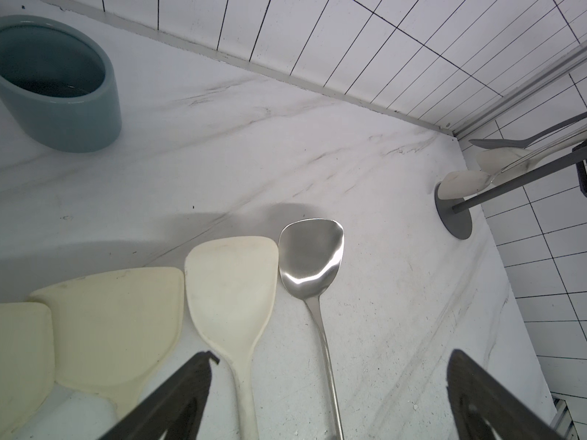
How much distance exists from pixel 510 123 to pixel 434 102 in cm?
23.9

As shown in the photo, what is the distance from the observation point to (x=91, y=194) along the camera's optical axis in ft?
0.842

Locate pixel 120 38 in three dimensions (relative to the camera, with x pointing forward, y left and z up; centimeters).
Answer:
(31.9, 20.4, 20.2)

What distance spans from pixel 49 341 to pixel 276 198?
9.48 inches

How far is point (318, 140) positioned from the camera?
0.423 m

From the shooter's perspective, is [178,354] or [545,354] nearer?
[178,354]

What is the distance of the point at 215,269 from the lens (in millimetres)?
244

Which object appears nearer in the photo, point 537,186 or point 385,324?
point 385,324

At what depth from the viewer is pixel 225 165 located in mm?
329

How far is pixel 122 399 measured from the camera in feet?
0.706

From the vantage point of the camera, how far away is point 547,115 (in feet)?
1.834

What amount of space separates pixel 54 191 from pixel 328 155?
1.102ft

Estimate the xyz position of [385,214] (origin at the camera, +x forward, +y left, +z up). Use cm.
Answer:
(44.6, -17.4, 0.9)

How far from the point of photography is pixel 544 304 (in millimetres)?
569

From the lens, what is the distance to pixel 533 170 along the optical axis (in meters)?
0.416

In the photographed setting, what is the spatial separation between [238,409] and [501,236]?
780 millimetres

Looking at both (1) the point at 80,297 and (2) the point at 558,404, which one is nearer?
(1) the point at 80,297
